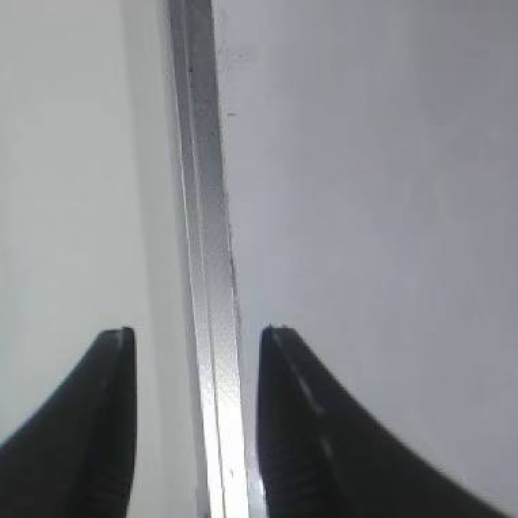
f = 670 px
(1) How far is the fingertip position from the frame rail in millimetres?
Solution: 198 mm
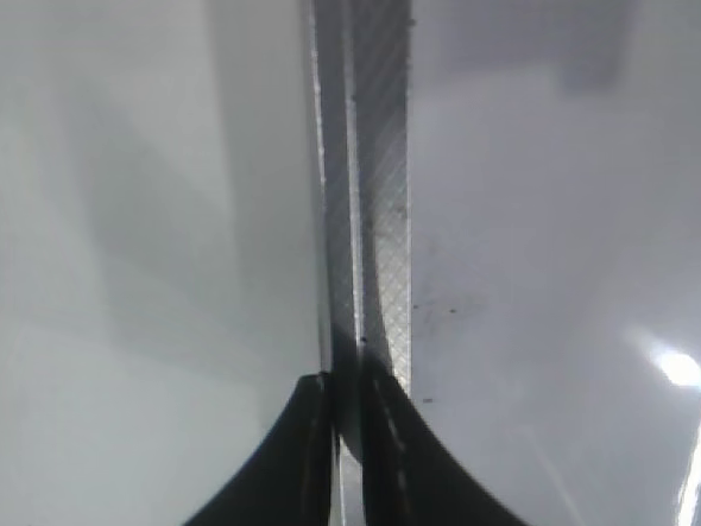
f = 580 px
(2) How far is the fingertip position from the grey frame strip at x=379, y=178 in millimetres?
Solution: 50 mm
